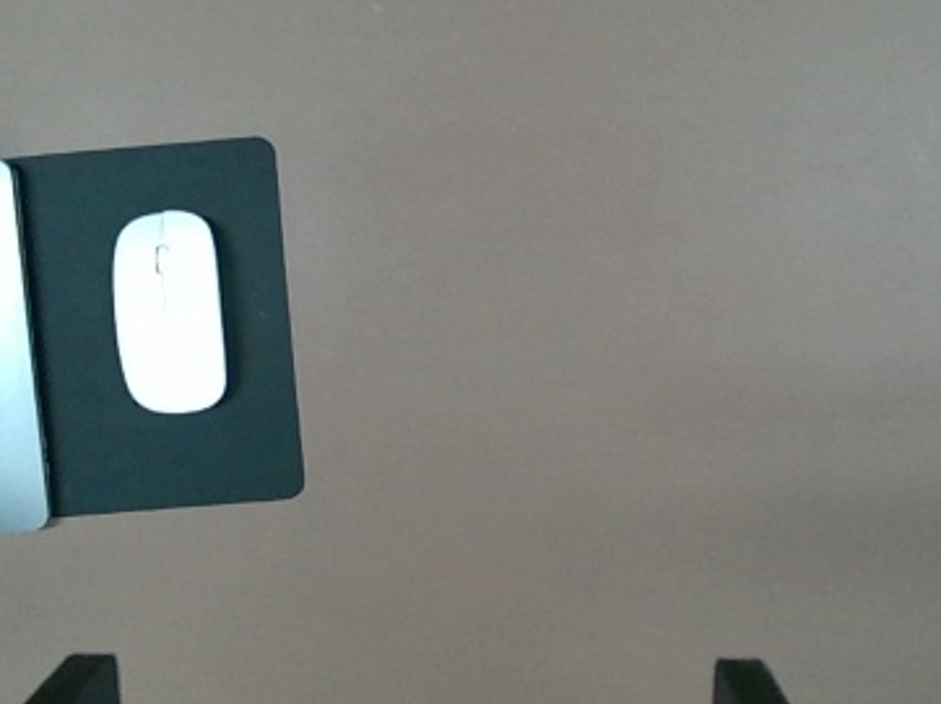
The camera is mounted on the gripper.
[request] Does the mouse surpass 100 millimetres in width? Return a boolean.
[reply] false
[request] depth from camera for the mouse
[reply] 563 millimetres
